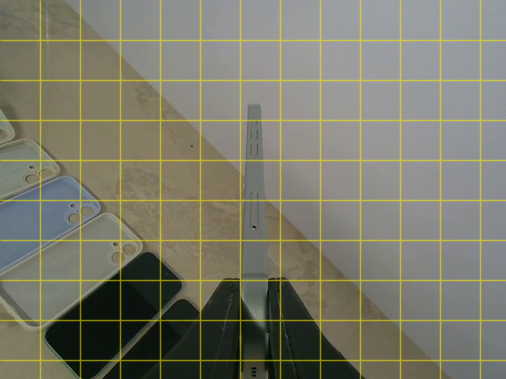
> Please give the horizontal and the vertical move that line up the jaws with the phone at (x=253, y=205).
Lining up the fingers on the phone at (x=253, y=205) means moving them 0.1 cm left and 1.7 cm up.
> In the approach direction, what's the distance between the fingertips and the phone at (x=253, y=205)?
Ignoring sideways offset, the phone at (x=253, y=205) is ahead of the fingertips along the approach axis by 2.7 cm.
